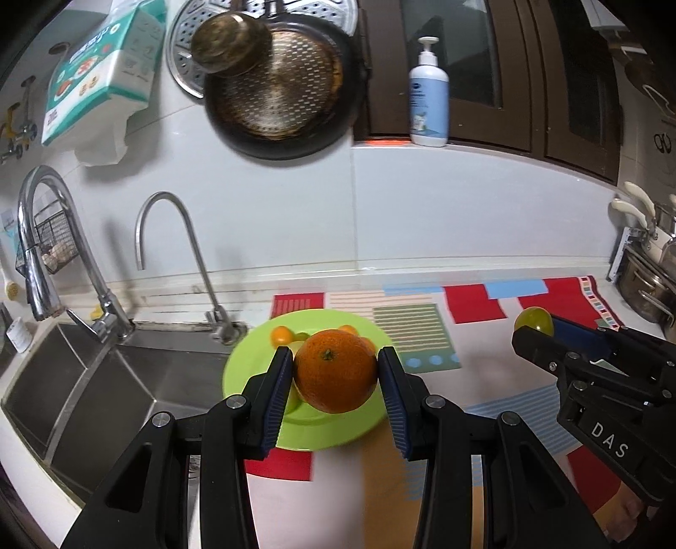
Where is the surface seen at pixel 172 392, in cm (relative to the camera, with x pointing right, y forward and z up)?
(-24.7, 31.5, -16.0)

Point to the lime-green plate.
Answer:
(249,372)

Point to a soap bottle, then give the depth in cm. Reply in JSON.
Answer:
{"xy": [428, 97], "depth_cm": 28.4}

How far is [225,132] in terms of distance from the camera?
286 mm

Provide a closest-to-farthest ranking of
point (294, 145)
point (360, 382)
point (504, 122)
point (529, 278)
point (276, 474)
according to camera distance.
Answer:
point (360, 382), point (276, 474), point (294, 145), point (504, 122), point (529, 278)

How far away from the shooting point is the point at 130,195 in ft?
1.149

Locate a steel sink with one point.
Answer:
[93,380]

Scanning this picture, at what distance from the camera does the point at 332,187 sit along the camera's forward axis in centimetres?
36.3

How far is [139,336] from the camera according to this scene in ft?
1.353

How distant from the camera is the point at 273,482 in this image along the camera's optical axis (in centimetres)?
19.7

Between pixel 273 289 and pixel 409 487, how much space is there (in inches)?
14.46

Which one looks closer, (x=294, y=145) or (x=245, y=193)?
(x=294, y=145)

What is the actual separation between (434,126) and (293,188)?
232 mm

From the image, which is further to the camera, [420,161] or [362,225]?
[362,225]

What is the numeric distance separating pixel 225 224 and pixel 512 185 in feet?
1.608

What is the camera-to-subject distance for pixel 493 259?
0.421 meters

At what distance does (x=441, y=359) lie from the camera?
12.47 inches

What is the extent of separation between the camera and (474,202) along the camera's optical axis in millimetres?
366

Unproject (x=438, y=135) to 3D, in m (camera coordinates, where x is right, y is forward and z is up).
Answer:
(0.155, 0.318, 0.227)

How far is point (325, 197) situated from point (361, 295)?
17.0 centimetres
